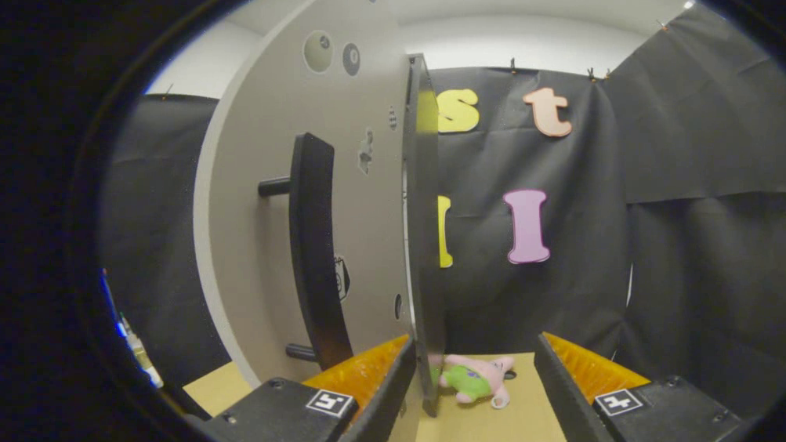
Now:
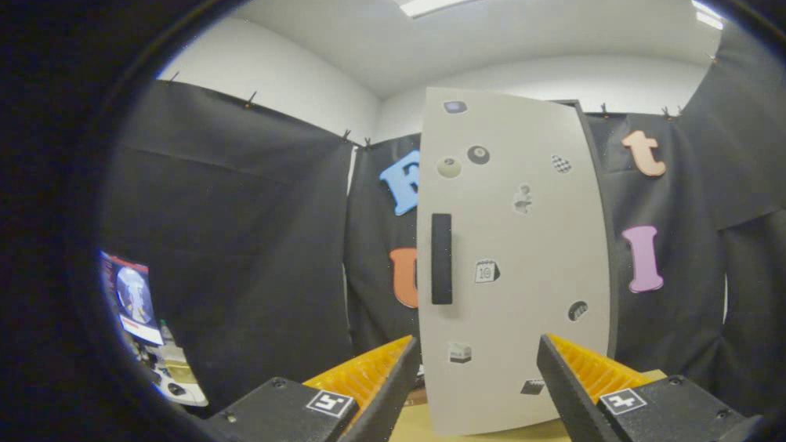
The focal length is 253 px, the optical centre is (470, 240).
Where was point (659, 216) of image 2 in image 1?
[553, 181]
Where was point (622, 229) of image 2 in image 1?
[505, 191]
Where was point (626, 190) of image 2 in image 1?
[518, 149]
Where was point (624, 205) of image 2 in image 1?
[512, 165]
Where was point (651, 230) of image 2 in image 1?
[539, 196]
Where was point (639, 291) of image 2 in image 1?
[518, 262]
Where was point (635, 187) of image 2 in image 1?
[529, 147]
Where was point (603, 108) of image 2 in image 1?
[511, 63]
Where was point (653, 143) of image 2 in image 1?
[562, 102]
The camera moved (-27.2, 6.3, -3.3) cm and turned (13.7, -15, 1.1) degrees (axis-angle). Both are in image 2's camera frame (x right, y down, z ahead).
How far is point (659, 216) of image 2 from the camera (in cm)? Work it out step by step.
Match in image 1: (553, 181)
Lens distortion: too large to triangulate
Depth by eye ≈ 83.8 cm
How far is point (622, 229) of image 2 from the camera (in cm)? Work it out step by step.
Match in image 1: (505, 191)
Lens distortion: too large to triangulate
Depth by eye ≈ 91.8 cm
